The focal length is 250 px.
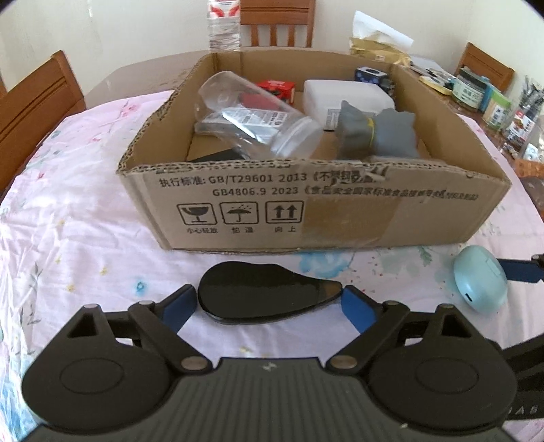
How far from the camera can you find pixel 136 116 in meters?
0.289

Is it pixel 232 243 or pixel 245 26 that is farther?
pixel 245 26

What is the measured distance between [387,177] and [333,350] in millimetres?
100

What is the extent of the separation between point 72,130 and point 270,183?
1.258ft

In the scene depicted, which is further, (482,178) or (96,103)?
(96,103)

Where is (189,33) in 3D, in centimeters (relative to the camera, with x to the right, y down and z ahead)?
(-38.3, -93.8, 91.0)

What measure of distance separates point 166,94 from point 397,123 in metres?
0.318

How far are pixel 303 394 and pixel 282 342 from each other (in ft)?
0.306

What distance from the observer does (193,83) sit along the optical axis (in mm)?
208

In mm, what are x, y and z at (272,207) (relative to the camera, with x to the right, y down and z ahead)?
(2, -11, 132)

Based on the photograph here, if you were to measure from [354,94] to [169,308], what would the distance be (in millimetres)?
238

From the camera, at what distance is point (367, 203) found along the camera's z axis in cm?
12.9

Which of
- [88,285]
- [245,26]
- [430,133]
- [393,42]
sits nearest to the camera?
[88,285]

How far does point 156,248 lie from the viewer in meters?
0.173

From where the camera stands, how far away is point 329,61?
26.8cm

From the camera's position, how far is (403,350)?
5.9 cm

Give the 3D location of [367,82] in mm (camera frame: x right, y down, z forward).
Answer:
(118, -176, 251)

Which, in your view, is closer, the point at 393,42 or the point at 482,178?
the point at 482,178

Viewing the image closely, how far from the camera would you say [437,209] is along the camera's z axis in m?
0.132

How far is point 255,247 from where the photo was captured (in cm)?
16.3

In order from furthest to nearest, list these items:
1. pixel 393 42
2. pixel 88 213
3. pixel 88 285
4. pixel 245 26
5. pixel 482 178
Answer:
pixel 245 26 > pixel 393 42 > pixel 88 213 > pixel 88 285 > pixel 482 178

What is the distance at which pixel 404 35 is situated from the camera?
0.318m

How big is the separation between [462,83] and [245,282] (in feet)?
1.849
